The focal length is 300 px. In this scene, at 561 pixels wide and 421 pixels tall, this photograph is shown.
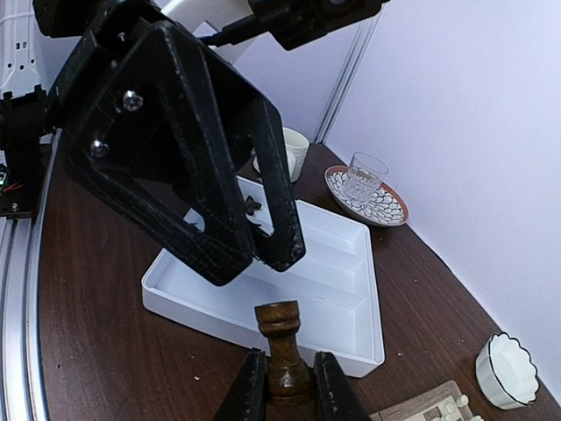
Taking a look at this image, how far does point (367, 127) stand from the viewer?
783 mm

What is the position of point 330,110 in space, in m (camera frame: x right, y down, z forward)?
(0.141, -0.300, 0.872)

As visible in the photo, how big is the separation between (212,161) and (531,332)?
68.5 cm

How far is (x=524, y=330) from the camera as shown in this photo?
0.44m

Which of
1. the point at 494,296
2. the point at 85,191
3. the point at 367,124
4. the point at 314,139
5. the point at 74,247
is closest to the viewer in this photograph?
the point at 74,247

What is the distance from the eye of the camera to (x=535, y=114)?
42.0 cm

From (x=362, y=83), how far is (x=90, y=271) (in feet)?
2.60

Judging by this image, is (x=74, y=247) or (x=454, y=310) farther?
(x=454, y=310)

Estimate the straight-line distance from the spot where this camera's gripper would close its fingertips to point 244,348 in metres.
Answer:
0.23

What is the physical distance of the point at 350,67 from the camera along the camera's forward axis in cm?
79.2

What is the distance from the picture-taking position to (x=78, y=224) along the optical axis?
13.38 inches

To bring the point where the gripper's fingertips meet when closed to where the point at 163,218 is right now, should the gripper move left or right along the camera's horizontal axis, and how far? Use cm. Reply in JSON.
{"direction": "left", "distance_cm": 3.8}

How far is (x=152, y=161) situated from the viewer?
0.422 ft

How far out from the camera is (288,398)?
0.238 feet

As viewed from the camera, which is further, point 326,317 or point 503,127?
point 503,127

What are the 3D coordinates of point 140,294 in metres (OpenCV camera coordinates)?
(-0.166, 0.099, 0.305)

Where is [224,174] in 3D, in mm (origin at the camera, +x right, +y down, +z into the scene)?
(-16, -9, 80)

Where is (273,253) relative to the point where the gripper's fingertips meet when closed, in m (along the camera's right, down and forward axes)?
(-0.006, -0.036, 0.028)

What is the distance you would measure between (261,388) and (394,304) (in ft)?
1.36

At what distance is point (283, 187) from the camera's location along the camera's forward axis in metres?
0.12

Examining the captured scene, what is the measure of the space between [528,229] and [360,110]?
54.0 cm

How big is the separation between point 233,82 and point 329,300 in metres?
0.34

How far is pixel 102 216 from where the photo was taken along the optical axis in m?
0.37

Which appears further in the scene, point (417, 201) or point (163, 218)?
point (417, 201)

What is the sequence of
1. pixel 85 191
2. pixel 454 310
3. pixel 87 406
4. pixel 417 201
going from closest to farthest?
pixel 87 406 → pixel 85 191 → pixel 454 310 → pixel 417 201

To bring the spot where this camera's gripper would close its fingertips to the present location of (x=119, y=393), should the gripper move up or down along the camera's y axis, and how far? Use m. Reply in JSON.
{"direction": "down", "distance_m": 0.118}

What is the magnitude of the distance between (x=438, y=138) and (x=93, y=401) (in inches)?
29.71
